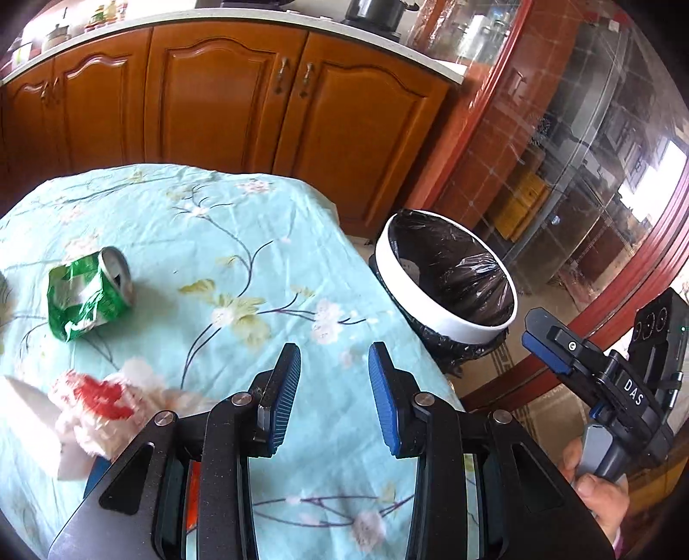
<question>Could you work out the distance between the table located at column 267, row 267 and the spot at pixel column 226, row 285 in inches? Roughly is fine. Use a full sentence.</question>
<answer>The table located at column 267, row 267 and the spot at pixel column 226, row 285 are 2 inches apart.</answer>
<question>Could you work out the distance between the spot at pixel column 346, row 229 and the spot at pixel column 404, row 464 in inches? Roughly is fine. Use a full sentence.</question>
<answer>The spot at pixel column 346, row 229 and the spot at pixel column 404, row 464 are 37 inches apart.</answer>
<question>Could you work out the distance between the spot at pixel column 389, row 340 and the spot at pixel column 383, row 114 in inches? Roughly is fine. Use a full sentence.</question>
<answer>The spot at pixel column 389, row 340 and the spot at pixel column 383, row 114 are 29 inches apart.</answer>
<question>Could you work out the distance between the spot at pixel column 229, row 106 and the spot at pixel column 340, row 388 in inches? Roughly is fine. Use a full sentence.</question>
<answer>The spot at pixel column 229, row 106 and the spot at pixel column 340, row 388 are 31 inches apart.</answer>
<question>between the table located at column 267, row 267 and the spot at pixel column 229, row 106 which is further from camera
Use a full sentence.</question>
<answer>Comparing the spot at pixel column 229, row 106 and the table located at column 267, row 267, the more distant object is the spot at pixel column 229, row 106.</answer>
